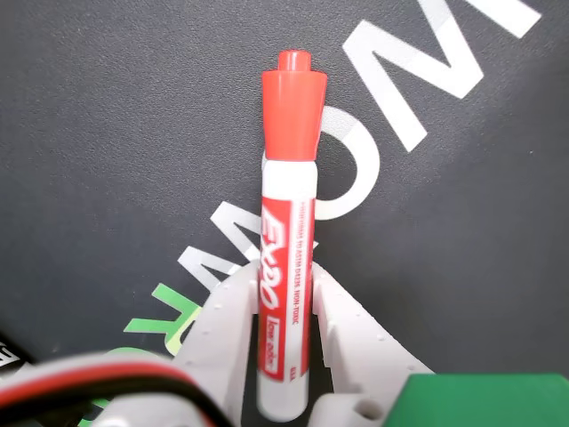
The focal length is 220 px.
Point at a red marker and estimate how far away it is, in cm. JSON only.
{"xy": [293, 89], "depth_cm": 7.0}
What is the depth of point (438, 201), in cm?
9.6
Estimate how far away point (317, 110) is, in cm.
7.5
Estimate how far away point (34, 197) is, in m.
0.099
